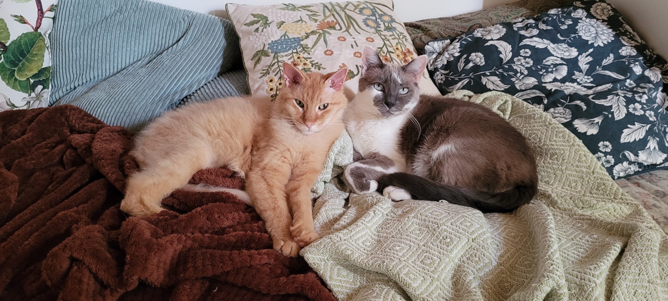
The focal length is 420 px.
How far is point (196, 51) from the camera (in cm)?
82.7
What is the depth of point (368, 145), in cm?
72.5
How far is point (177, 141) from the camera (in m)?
0.64
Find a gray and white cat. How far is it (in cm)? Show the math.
Position in the image: (433, 144)
Edge pixels: (350, 106), (536, 193)
Apparent size = sqrt((536 - 350)**2 + (193 - 106)**2) = 205 px
Actual size ~ 33.5 cm
Distance = focal length * actual size / apparent size = 420 * 33.5 / 205 = 68.6 cm
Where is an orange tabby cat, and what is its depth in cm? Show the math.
Position in the image: (247, 152)
Edge pixels: (129, 178), (341, 130)
Apparent size = sqrt((341 - 129)**2 + (178 - 130)**2) = 217 px
Actual size ~ 34.5 cm
Distance = focal length * actual size / apparent size = 420 * 34.5 / 217 = 66.8 cm
